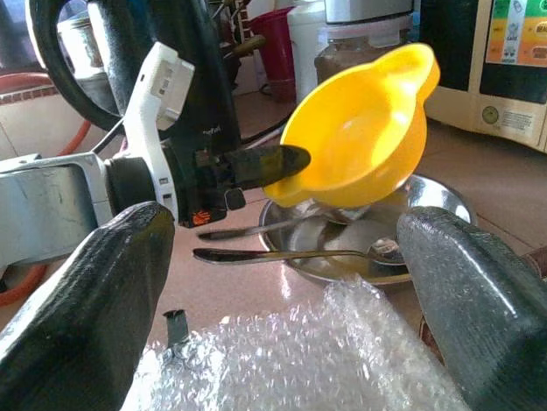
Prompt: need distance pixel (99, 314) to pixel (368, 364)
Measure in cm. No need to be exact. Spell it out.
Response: fifteen centimetres

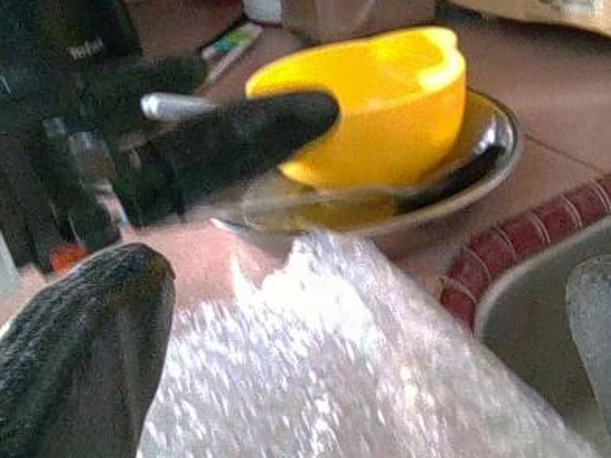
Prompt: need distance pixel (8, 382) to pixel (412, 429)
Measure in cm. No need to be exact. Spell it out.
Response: twelve centimetres

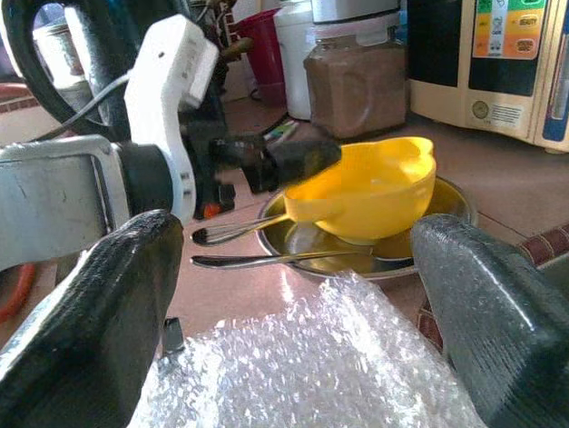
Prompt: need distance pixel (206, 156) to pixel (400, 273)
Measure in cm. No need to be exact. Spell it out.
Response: fourteen centimetres

